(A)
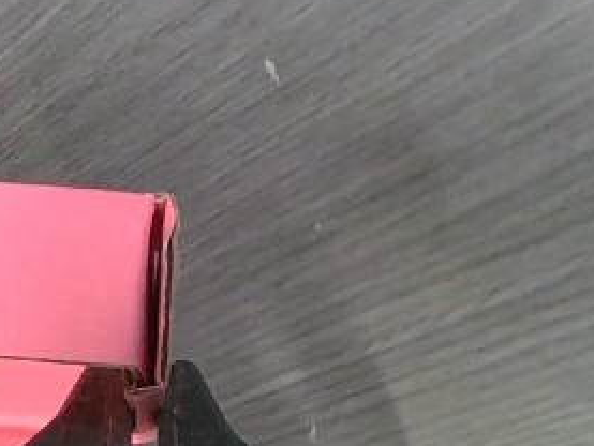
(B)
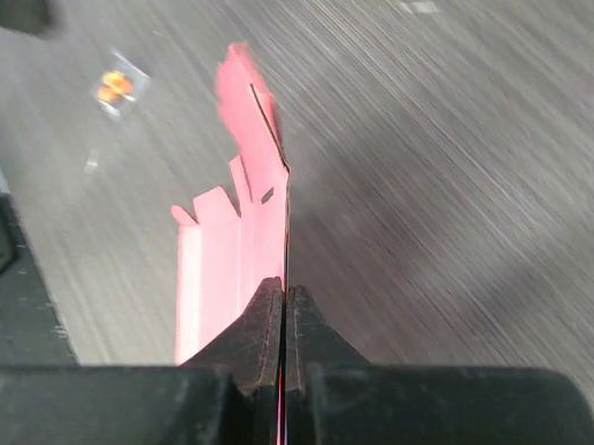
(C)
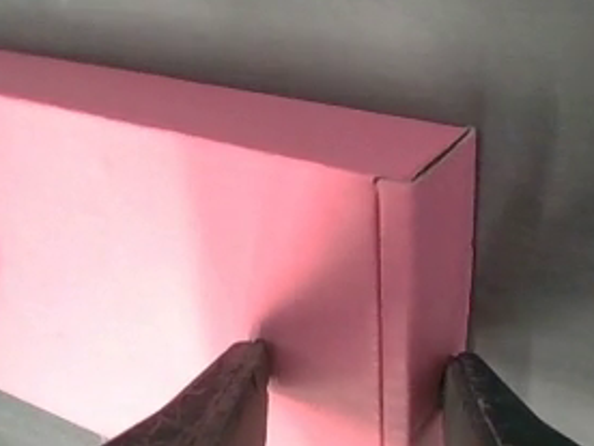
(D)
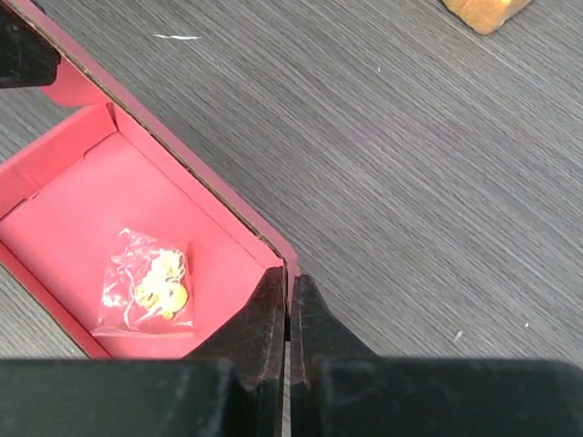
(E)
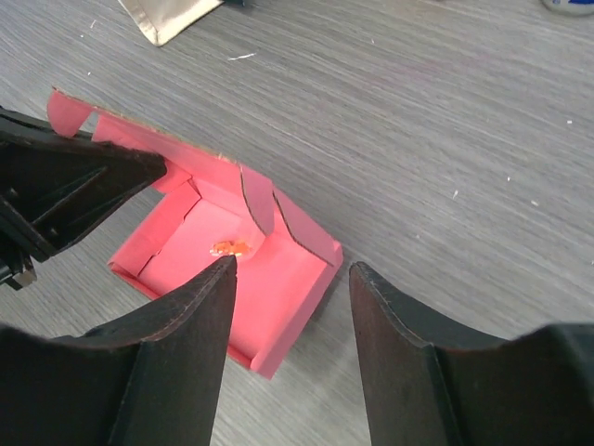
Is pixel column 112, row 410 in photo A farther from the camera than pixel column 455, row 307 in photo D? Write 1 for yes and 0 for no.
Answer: 0
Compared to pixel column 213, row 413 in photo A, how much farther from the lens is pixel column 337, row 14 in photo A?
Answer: 0.080 meters.
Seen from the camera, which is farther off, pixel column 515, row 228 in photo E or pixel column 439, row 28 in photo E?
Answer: Pixel column 439, row 28 in photo E.
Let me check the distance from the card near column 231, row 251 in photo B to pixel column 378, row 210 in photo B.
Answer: 0.108 meters.
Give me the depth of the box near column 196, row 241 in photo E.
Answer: 0.253 meters.
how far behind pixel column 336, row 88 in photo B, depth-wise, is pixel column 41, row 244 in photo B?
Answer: 0.092 meters.
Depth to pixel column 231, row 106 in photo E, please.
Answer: 0.302 meters.
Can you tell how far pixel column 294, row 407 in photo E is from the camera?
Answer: 0.217 meters.
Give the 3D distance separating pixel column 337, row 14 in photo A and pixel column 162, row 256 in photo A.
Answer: 0.102 meters.
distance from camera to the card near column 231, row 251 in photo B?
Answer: 0.321 meters.
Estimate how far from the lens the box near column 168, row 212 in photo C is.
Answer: 0.148 meters.
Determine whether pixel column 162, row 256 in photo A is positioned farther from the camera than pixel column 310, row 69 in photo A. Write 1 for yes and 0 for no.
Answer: 0
